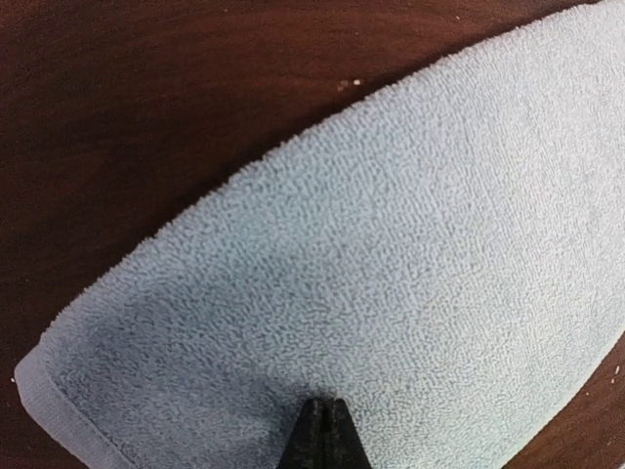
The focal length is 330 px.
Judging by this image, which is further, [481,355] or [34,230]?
[481,355]

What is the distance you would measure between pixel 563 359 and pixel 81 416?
185 mm

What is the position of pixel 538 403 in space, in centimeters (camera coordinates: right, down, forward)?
(9.5, 6.9, 11.0)

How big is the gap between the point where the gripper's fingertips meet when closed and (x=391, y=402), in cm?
2.2

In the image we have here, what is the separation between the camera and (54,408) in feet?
0.237

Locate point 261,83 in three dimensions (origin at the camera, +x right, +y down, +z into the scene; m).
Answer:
(-0.017, -0.046, 0.086)

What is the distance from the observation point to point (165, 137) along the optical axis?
82mm

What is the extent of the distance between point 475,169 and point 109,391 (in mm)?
133

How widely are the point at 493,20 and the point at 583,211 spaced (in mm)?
87

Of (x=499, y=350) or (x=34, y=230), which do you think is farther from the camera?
(x=499, y=350)

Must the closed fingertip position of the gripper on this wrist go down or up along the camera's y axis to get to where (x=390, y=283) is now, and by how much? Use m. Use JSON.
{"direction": "up", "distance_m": 0.042}

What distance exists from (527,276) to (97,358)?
0.144 meters

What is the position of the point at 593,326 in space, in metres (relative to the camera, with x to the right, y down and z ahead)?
(0.127, 0.038, 0.114)

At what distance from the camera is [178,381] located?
0.083 m

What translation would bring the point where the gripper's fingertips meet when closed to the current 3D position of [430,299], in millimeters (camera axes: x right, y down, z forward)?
(32, -36, 2)

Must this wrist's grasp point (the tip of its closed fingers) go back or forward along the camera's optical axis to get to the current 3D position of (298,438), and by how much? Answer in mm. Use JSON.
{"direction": "back", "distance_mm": 22}

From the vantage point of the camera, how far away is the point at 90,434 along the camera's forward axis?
75 mm

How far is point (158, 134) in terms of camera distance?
8.2 cm

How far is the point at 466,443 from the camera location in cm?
10.3

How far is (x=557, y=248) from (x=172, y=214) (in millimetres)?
134

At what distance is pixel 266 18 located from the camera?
0.084m

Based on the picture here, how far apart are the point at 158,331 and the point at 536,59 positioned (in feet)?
0.547

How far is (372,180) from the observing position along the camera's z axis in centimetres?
9.0

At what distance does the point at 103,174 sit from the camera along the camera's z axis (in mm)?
80
